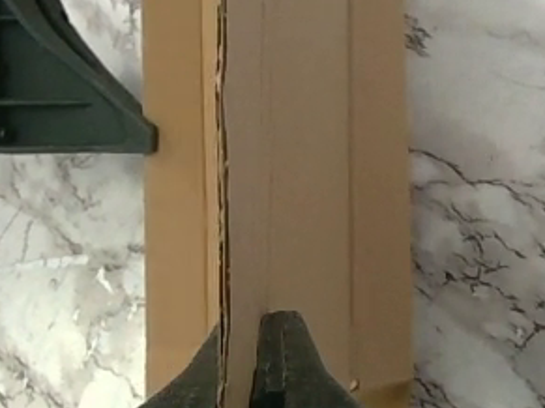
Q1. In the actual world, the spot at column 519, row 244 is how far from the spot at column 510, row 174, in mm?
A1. 30mm.

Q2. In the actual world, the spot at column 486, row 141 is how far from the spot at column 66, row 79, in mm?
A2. 194mm.

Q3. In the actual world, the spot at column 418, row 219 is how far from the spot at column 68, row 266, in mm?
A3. 215mm.

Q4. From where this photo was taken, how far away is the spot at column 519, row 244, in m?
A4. 0.288m.

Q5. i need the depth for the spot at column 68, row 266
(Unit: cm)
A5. 42.9cm.

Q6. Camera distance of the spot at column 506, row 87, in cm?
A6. 31.3cm.

